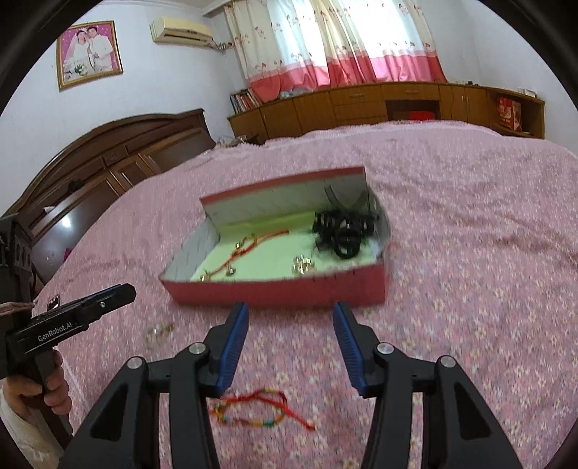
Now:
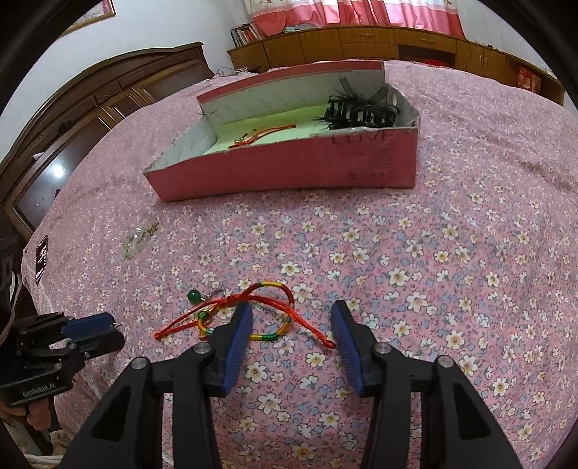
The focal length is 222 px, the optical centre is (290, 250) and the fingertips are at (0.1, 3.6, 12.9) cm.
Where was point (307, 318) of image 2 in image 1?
[294, 411]
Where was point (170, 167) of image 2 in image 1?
[182, 282]
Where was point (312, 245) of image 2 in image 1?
[299, 358]
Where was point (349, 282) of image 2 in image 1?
[326, 385]
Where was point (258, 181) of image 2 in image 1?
[257, 302]
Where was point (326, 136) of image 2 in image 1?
[308, 277]
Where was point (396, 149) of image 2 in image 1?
[366, 280]
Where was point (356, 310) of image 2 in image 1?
[331, 404]
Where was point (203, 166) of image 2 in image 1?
[211, 288]
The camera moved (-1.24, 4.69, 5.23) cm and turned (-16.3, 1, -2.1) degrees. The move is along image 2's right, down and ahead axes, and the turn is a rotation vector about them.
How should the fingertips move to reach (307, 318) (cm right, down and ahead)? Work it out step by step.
Match in image 1: (294, 411)
Lens distortion: noticeable, but triangulation still works here
Corrected for the turn = (294, 411) rotated by (16.3, -1, 2.1) degrees = (286, 329)
Parallax in x = 286 − 307 = -21 px
Pixels from centre = 286 − 290 = -4 px
Depth = (focal length × move right − pixels from centre × move ahead) ÷ parallax = (222 × (-1.24) − (-4) × 5.23) ÷ (-21) = (-275.28 − (-20.92)) ÷ (-21) = -254.36 ÷ (-21) = 12.1 cm
Right of the camera = (x − centre x) × depth ÷ focal length = (307 − 290) × 12.1 ÷ 222 = 0.9 cm
Down from the camera = (y − centre y) × depth ÷ focal length = (318 − 250) × 12.1 ÷ 222 = 3.7 cm
Offset = (right, down, depth) − fingertips = (0.9, 3.7, 12.1) − (0.1, 3.6, 12.9) = (0.8, 0.1, -0.8) cm
Between the fingers? yes
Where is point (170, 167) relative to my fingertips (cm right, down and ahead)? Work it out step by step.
Match in image 1: (182, 282)
Lens distortion: too large to triangulate
Estimated depth ≈ 18.5 cm
Right of the camera ≈ -11.8 cm
Down from the camera ≈ -8.2 cm
Offset = (right, down, depth) − fingertips = (-11.8, -8.2, 18.5) − (0.1, 3.6, 12.9) = (-11.9, -11.8, 5.6) cm
Between the fingers? no
